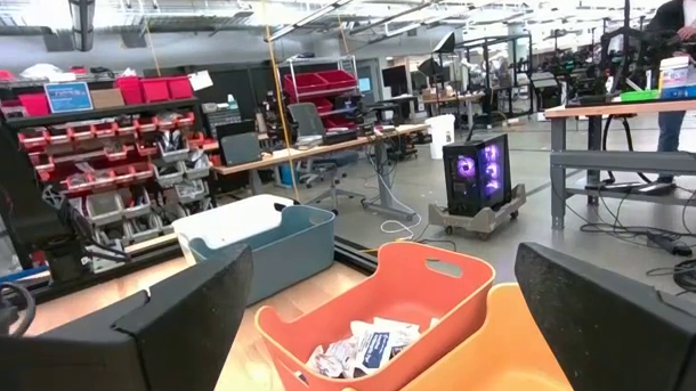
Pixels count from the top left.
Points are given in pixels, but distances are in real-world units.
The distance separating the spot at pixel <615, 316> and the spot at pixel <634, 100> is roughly 2.1 m.
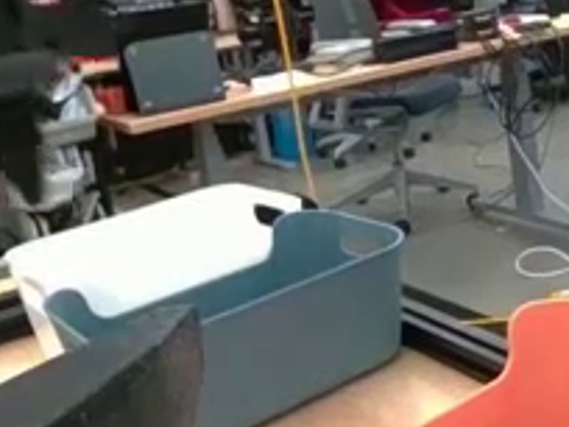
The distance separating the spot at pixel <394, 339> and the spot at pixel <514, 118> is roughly 2.6 m.
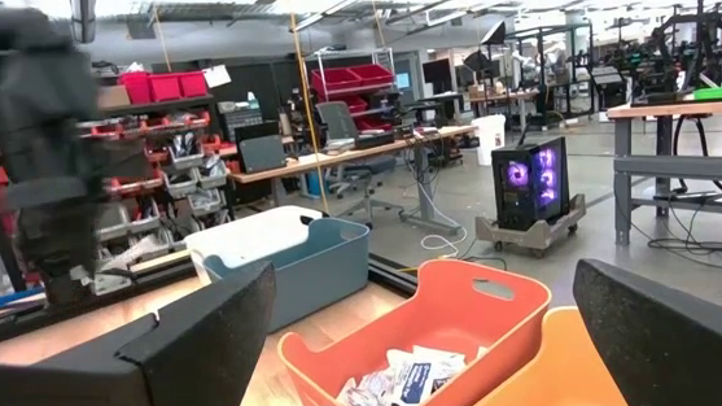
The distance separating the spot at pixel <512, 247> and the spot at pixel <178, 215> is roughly 1.8 m.
